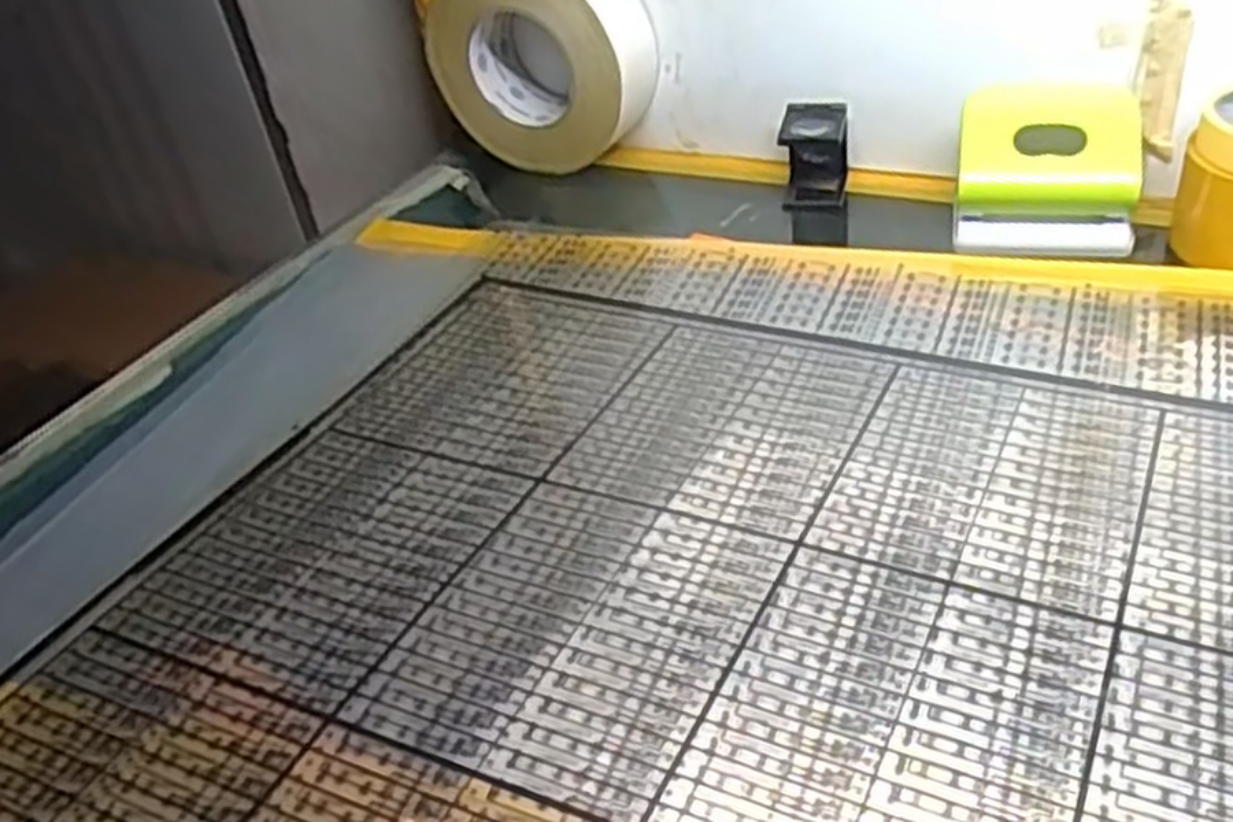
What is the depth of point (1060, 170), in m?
0.553
